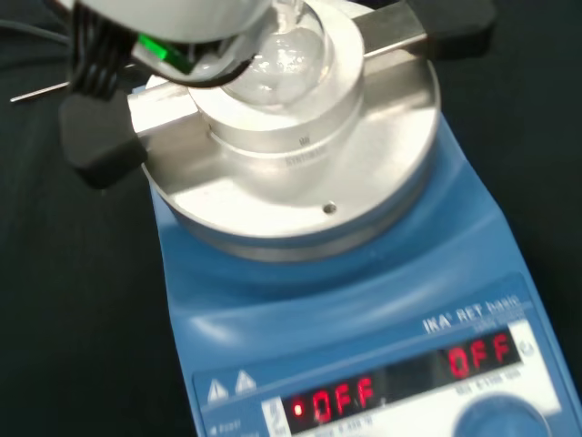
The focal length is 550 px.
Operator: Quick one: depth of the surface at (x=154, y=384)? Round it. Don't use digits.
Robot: Thirty centimetres
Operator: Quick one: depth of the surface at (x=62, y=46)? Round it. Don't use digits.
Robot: Forty-three centimetres
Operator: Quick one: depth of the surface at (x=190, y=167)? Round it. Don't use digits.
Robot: Twenty-four centimetres
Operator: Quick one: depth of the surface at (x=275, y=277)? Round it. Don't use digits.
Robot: Twenty-five centimetres
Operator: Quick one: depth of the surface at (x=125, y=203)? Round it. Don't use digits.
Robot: Thirty-five centimetres
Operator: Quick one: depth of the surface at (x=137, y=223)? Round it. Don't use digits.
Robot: Thirty-five centimetres
